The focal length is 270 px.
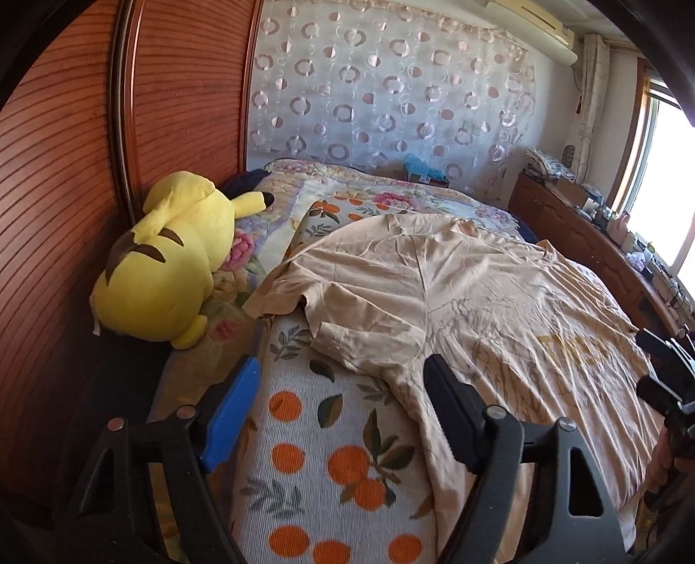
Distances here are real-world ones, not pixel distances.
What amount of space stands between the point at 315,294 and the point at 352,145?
193.2 centimetres

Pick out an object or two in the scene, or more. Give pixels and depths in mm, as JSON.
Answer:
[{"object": "bed", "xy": [313, 469], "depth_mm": 128}]

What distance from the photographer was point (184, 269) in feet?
1.296

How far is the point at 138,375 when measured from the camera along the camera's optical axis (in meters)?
0.357

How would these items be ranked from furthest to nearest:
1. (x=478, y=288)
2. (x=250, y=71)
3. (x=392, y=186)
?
(x=392, y=186)
(x=250, y=71)
(x=478, y=288)

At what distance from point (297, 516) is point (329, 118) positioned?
2.087 m

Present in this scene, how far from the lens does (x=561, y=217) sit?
4.391ft

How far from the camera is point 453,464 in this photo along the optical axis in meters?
0.133

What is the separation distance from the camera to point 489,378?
0.617 ft

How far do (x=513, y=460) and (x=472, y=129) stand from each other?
223.2 centimetres

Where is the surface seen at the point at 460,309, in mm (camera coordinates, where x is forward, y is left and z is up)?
(248, -118, -17)

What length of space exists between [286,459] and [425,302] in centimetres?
18.3

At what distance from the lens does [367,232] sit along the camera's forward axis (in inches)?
12.77

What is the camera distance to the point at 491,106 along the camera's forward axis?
56.54 inches

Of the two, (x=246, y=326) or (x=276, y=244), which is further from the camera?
(x=276, y=244)

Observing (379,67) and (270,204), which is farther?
(379,67)

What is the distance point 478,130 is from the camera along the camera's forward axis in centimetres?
158.9

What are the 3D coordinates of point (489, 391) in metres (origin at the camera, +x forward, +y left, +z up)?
(0.174, -0.114, -0.076)
